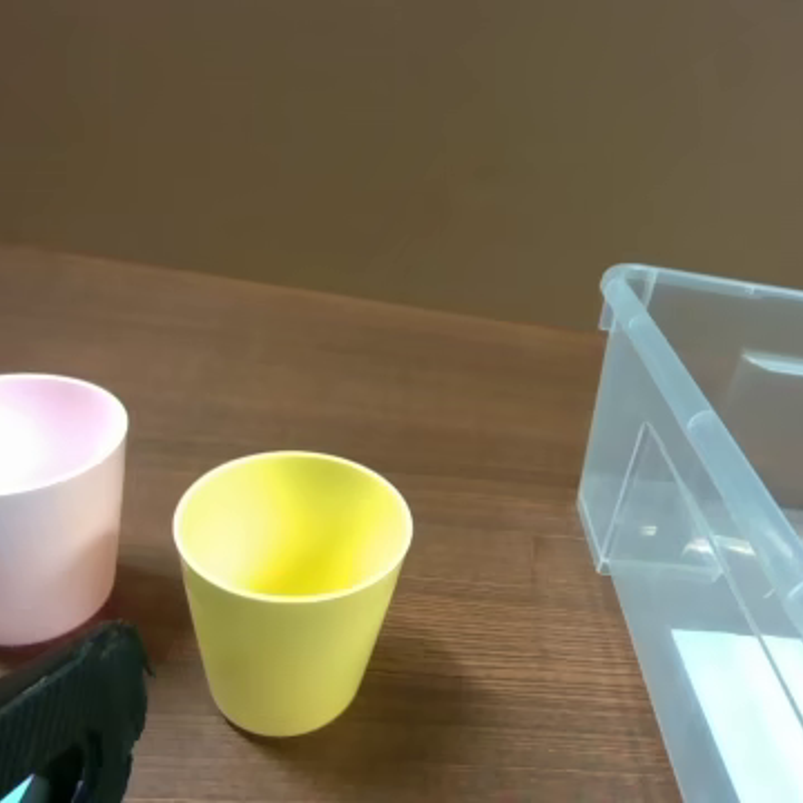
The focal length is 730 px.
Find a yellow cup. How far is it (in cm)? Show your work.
Pixel: (288, 520)
Edges: (277, 452), (333, 719)
Span in the image = √((333 - 277)² + (719 - 452)²) = 273 px
True span ≈ 9.9 cm
Depth = focal length · true span / span in the image = 730 · 9.9 / 273 = 26.5 cm
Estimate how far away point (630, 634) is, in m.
0.324
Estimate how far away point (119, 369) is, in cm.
44.7
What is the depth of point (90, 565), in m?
0.271
